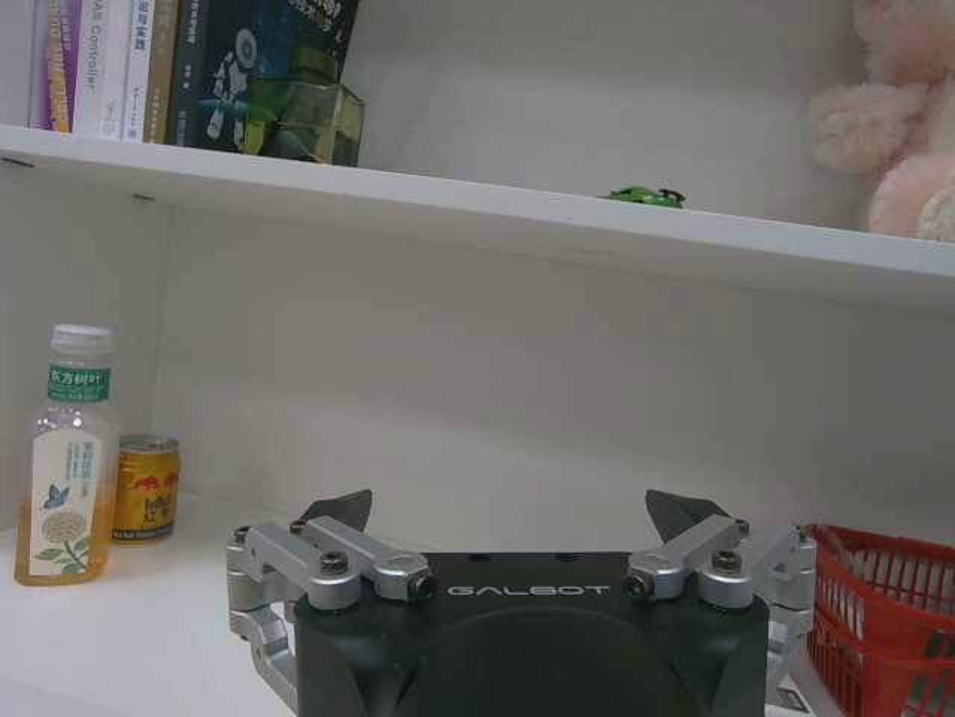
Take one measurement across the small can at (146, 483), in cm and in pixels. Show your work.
Actual span ≈ 9.8 cm
Edges: (142, 539), (151, 435)
Span in pixels = √((151 - 142)² + (539 - 435)²) = 104 px
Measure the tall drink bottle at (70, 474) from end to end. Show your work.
Actual span ≈ 20.4 cm
Edges: (58, 584), (87, 325)
Span in pixels = √((87 - 58)² + (584 - 325)²) = 261 px
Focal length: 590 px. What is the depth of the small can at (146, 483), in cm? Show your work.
Distance from the camera = focal length × actual span / span in pixels = 590 × 9.8 / 104 = 55.6 cm
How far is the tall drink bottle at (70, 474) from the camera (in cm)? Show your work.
Distance from the camera = focal length × actual span / span in pixels = 590 × 20.4 / 261 = 46.1 cm
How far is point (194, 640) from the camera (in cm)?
42.4
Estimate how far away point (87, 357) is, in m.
0.455
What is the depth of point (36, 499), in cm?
44.3
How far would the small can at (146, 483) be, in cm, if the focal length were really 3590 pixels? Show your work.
Distance from the camera = focal length × actual span / span in pixels = 3590 × 9.8 / 104 = 338.3 cm
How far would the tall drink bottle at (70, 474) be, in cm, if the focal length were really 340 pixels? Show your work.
Distance from the camera = focal length × actual span / span in pixels = 340 × 20.4 / 261 = 26.6 cm
